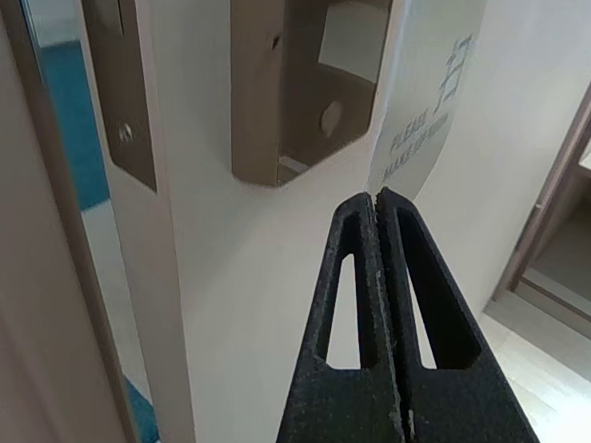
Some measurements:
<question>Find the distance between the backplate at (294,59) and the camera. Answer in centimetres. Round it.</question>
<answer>Roughly 18 cm</answer>
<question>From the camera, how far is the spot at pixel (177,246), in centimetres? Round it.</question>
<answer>Roughly 22 cm</answer>
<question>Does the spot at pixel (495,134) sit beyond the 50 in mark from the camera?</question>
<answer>No</answer>
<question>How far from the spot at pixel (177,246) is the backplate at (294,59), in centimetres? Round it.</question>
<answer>Roughly 9 cm</answer>
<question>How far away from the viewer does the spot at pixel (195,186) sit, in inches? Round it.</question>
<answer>Roughly 8 in</answer>
